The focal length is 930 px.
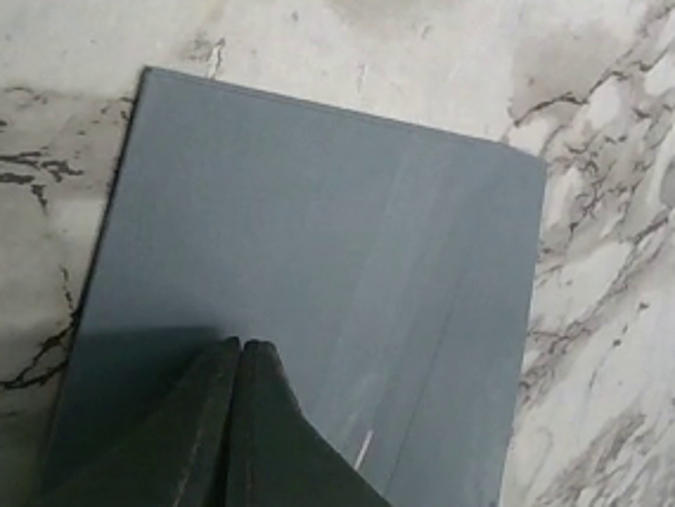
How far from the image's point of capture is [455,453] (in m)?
0.25

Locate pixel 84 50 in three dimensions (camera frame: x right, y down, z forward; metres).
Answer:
(-0.030, -0.024, 0.108)

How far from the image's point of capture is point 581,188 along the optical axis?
0.26 meters

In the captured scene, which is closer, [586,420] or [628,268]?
[628,268]

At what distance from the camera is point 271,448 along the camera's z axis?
0.10m

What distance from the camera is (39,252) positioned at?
0.11 meters

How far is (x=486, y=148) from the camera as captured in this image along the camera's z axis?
200 mm

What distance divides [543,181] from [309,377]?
89 millimetres

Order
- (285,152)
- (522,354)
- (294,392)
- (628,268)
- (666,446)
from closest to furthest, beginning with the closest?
1. (285,152)
2. (294,392)
3. (522,354)
4. (628,268)
5. (666,446)

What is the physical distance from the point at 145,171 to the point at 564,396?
0.743 ft

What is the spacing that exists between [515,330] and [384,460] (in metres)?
0.06

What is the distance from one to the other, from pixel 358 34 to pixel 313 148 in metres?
0.02

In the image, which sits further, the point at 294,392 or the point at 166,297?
the point at 294,392

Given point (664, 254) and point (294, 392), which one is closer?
point (294, 392)

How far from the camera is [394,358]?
0.20m

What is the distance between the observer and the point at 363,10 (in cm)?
14.8

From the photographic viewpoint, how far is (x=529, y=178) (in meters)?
0.22

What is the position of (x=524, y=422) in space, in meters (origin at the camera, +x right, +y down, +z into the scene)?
(0.058, 0.053, 0.295)

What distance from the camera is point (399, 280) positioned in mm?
189

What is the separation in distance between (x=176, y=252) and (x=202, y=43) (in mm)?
30

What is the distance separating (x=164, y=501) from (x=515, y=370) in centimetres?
18.9

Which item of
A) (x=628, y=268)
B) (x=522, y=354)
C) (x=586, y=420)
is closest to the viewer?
(x=522, y=354)

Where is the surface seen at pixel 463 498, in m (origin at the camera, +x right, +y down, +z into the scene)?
(0.035, 0.069, 0.264)
